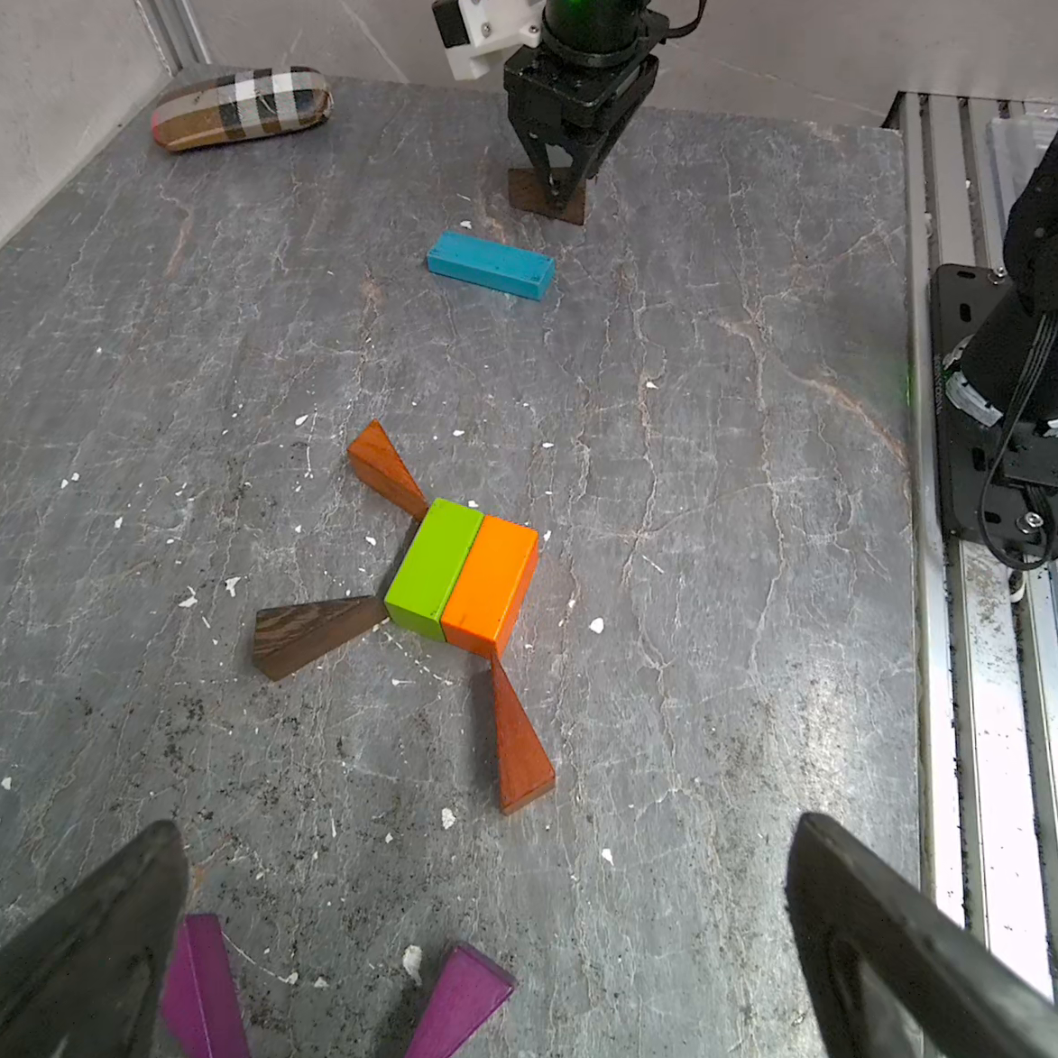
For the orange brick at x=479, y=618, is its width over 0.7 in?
yep
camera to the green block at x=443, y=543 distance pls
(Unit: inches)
It's 12.2 in away.
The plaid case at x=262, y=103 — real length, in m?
0.159 m, roughly.
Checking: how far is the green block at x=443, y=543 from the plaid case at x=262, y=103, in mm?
Somewhere around 458 mm.
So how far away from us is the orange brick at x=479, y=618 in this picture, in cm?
28.7 cm or so.
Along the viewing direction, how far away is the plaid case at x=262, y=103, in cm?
The plaid case at x=262, y=103 sits about 53.7 cm away.
